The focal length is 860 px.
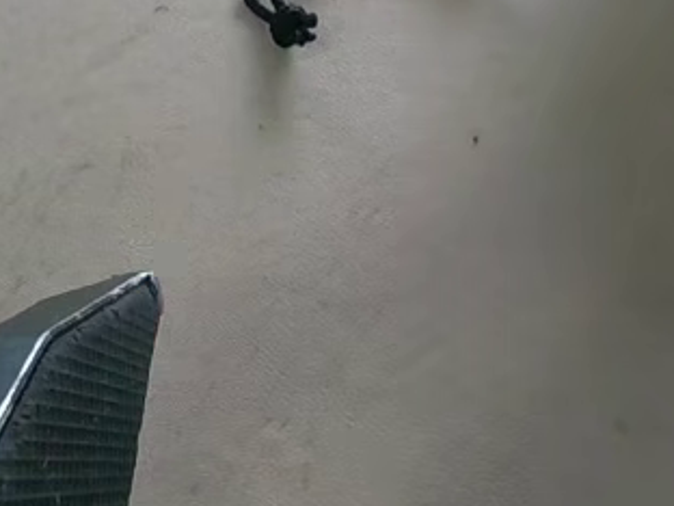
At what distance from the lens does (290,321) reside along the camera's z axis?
0.425 ft

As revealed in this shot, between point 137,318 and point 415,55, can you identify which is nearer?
point 137,318

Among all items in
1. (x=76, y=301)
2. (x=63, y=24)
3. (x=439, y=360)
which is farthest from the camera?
(x=63, y=24)

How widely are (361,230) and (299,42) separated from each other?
44mm

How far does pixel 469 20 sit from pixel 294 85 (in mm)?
35

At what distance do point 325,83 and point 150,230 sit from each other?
0.04m

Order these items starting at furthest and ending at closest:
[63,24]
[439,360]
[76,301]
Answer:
[63,24]
[439,360]
[76,301]

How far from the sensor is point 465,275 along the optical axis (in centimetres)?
13.1

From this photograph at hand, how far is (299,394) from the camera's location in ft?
0.41

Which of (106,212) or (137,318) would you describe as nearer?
(137,318)

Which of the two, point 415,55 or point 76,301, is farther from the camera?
point 415,55

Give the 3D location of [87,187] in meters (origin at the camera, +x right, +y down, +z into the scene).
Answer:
(-0.042, -0.011, 0.146)

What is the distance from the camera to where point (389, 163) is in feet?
0.47

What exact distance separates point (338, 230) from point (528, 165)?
3.3 centimetres

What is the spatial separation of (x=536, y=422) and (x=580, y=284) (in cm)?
2.3

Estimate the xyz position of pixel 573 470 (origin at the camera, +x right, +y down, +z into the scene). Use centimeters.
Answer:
(3.1, 2.9, 11.3)

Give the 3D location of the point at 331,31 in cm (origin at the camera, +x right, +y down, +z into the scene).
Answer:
(-0.1, -4.1, 15.9)

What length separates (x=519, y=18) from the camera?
157 millimetres

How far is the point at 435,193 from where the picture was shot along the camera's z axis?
0.14 metres

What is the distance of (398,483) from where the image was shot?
116 millimetres

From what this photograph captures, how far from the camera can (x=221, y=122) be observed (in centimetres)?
15.1

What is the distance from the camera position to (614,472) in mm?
111
